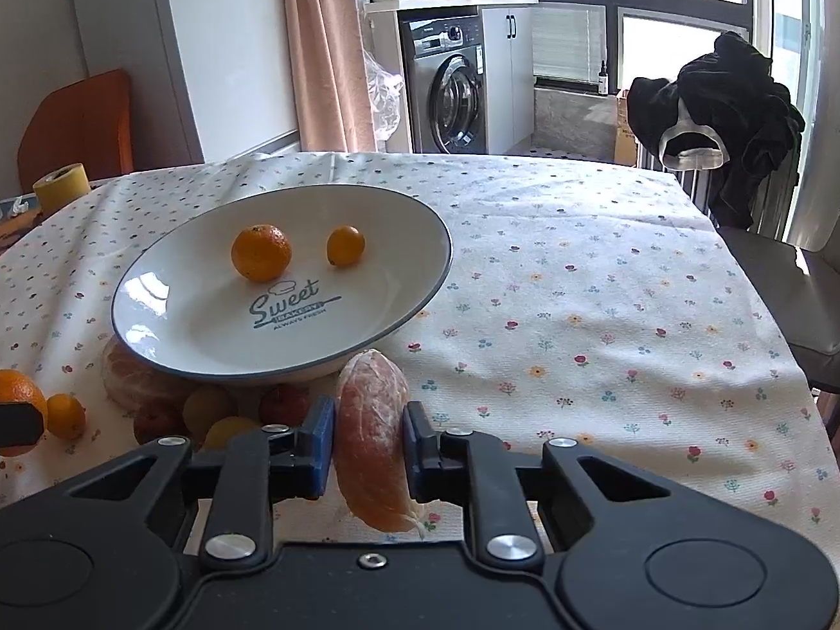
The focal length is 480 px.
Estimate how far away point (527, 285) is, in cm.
29.2
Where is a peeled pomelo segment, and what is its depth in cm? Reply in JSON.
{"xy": [370, 386], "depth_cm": 13.5}
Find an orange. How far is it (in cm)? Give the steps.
Pixel: (259, 253)
Edges: (240, 274), (282, 232)
Size in pixels = sqrt((282 - 240)^2 + (274 - 232)^2) = 59 px
Real size ≈ 3.9 cm
Depth = focal length * real size / size in pixels = 480 * 3.9 / 59 = 31.7 cm
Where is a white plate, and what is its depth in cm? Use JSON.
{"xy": [184, 308], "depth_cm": 29.8}
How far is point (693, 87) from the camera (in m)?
0.85
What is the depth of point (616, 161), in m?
2.16
